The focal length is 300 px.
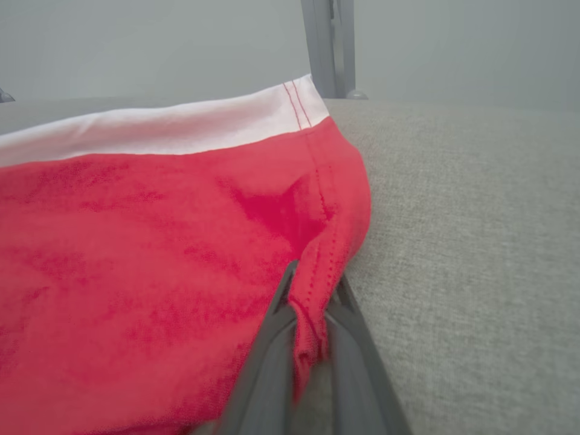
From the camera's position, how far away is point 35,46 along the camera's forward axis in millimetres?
767

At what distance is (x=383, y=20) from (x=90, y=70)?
68.3 cm

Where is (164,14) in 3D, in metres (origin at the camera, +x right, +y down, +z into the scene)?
(-0.218, -0.352, 0.553)

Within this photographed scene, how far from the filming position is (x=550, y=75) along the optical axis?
14.50 inches

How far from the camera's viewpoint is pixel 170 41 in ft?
1.931

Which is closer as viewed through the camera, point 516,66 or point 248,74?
point 516,66

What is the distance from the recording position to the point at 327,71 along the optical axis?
49.8 cm

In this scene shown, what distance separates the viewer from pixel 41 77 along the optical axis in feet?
2.791

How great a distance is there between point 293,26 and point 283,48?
0.040 meters

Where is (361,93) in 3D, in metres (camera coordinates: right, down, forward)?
(0.118, -0.204, 0.499)

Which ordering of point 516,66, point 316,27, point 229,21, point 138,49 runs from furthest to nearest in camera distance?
point 138,49, point 229,21, point 316,27, point 516,66

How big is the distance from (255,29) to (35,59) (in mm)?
672

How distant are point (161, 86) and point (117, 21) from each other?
130 millimetres

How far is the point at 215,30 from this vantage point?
53.1 centimetres

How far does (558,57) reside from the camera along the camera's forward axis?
1.153ft

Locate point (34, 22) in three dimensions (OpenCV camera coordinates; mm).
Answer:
(-574, -437, 708)

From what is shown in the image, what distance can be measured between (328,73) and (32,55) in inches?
31.22

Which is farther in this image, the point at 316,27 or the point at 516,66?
the point at 316,27

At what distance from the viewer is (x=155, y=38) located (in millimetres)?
598

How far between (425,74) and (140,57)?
556mm

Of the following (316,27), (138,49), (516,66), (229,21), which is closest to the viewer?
(516,66)

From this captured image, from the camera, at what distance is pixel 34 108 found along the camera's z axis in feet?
1.113

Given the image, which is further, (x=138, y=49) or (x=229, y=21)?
(x=138, y=49)
